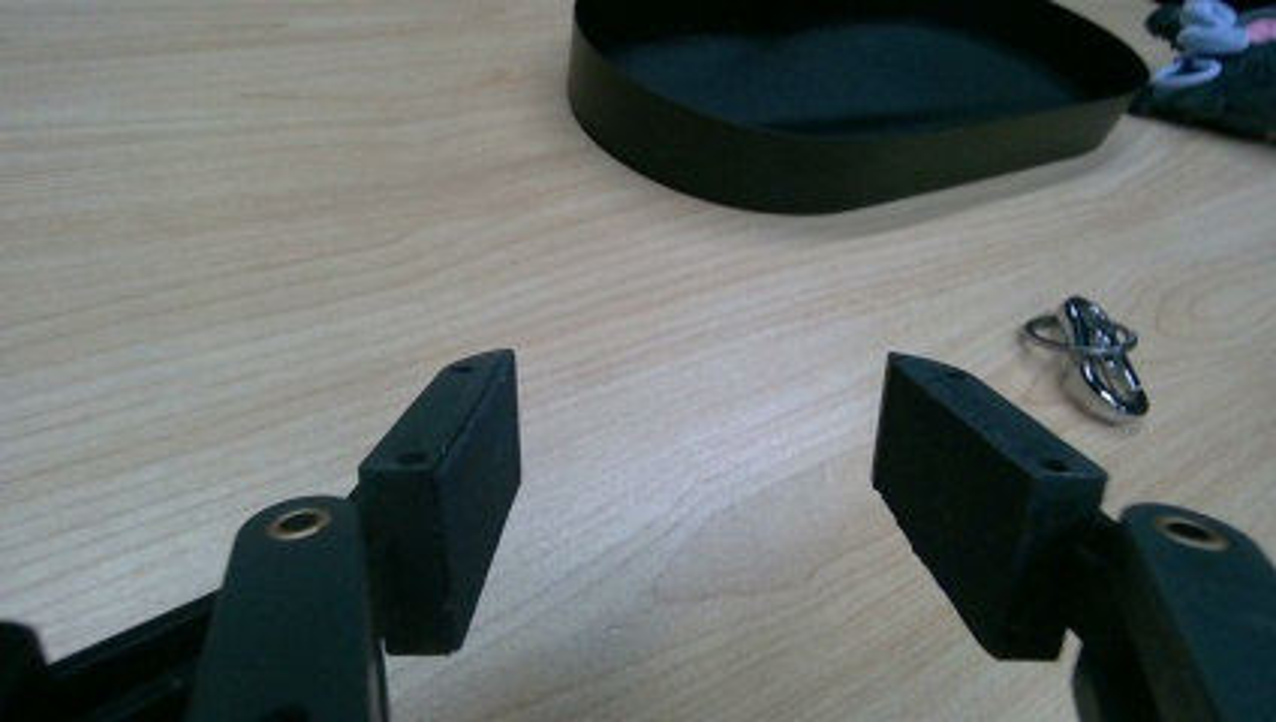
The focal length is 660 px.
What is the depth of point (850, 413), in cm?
17.7
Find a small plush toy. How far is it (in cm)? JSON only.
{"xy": [1211, 91], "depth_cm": 33.2}
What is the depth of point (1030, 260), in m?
0.24
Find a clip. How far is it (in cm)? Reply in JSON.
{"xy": [1096, 341], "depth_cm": 19.6}
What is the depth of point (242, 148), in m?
0.21
